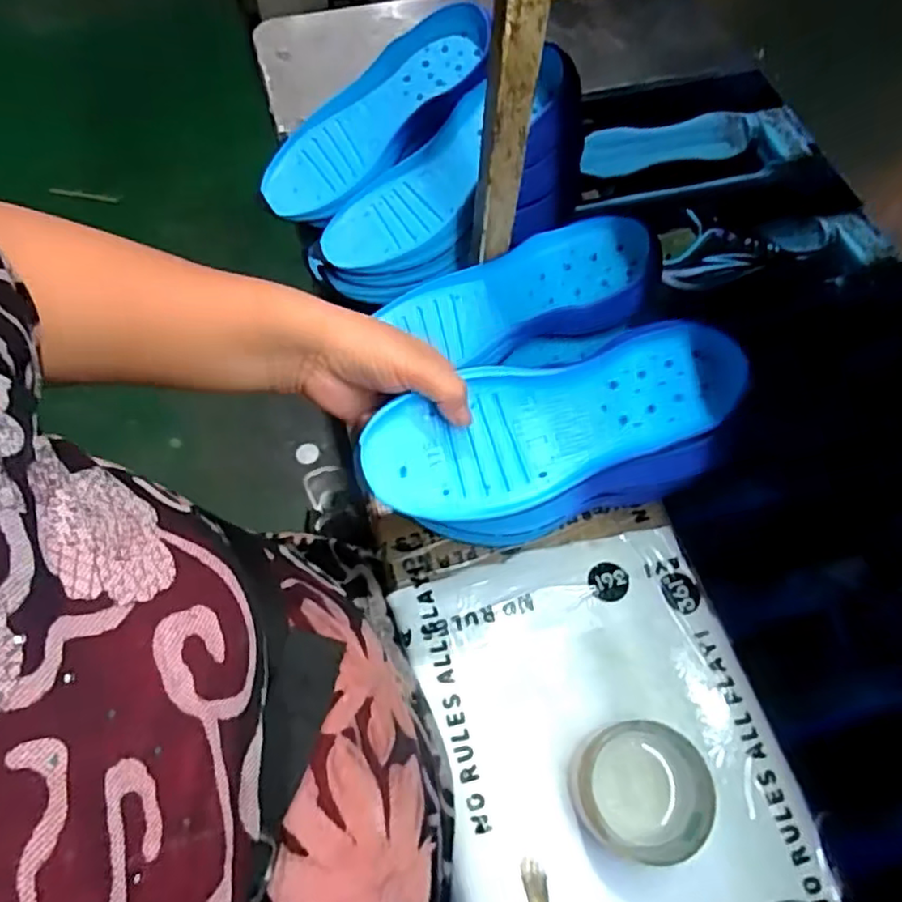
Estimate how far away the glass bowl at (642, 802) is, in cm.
42.6
